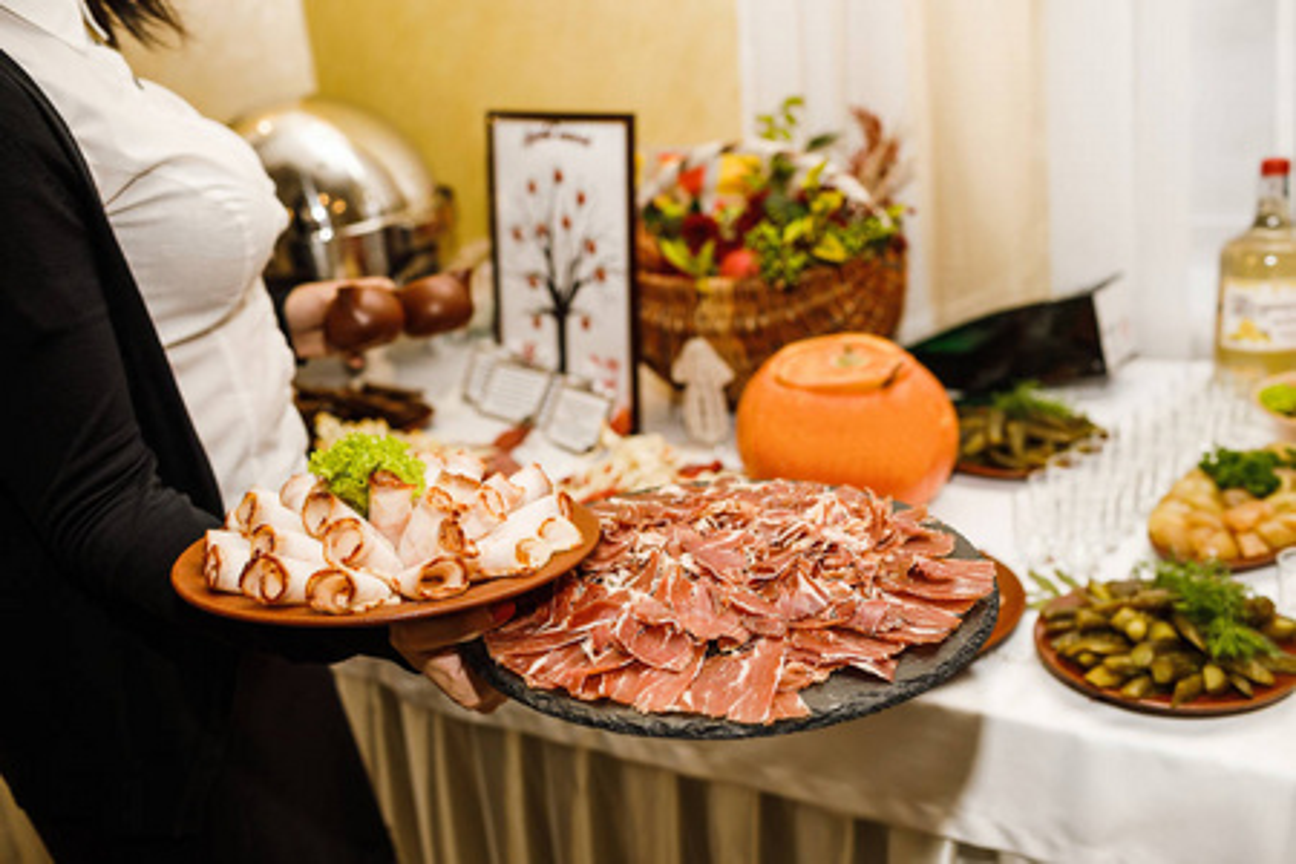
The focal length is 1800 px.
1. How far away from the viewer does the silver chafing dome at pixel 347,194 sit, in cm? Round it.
about 212 cm
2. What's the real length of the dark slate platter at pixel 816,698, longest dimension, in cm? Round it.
about 33 cm
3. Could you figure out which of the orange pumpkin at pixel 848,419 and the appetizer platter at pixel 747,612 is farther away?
the orange pumpkin
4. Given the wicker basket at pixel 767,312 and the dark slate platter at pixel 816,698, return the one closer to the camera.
the dark slate platter
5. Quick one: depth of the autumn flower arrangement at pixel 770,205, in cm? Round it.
about 191 cm
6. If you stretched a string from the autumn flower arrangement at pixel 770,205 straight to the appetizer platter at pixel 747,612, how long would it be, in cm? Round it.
about 72 cm
